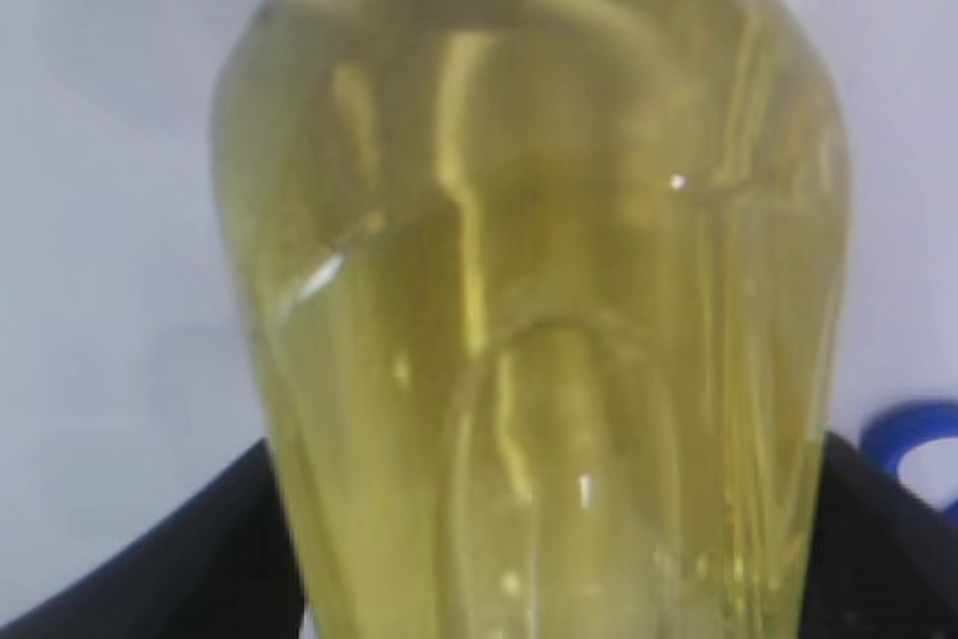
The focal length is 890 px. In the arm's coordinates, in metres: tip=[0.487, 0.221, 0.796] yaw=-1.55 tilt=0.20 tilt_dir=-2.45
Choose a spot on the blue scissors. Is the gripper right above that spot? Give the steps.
Blue scissors: at (915, 425)
Going straight down, the gripper lands at: (522, 351)
Error right in the picture ≈ 0.071 m
Error up in the picture ≈ -0.019 m
Picture right, in the arm's axes = (cos(yaw), sin(yaw)) = (cos(-1.55), sin(-1.55)) = (0.021, -1.000)
Picture up, in the arm's axes = (-sin(yaw), cos(yaw)) = (1.000, 0.021)
Move = error right × picture right + error up × picture up = 0.071 × (0.021, -1.000) + (-0.019) × (1.000, 0.021) = (-0.018, -0.071) m
New position = tip + move = (0.487, 0.221) + (-0.018, -0.071) = (0.469, 0.150) m
Length of the move = √((-0.018)² + (-0.071)²) = 0.073 m
Lined up (within 0.02 m)? 0.073 ≥ 0.02, so no
